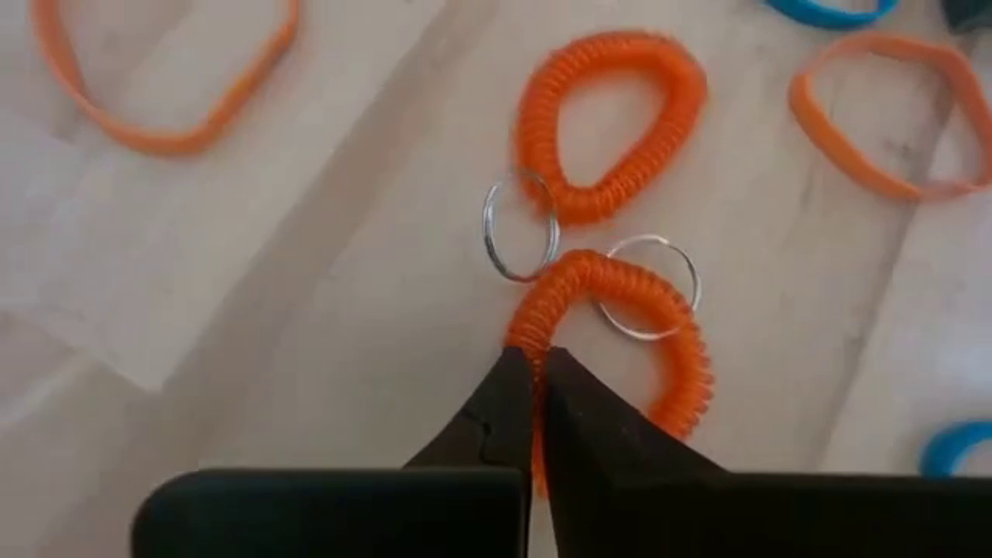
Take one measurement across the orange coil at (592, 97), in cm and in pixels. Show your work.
True span ≈ 3.9 cm
Edge pixels: (555, 53), (656, 175)
Span in the image = √((656 - 555)² + (175 - 53)²) = 158 px
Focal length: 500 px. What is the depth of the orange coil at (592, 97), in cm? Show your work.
Depth = focal length × true span / span in the image = 500 × 3.9 / 158 = 12.3 cm
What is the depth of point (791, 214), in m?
0.128
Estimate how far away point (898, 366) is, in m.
0.125
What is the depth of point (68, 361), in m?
0.098
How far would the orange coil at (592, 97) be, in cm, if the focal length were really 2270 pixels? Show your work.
Depth = focal length × true span / span in the image = 2270 × 3.9 / 158 = 56.0 cm
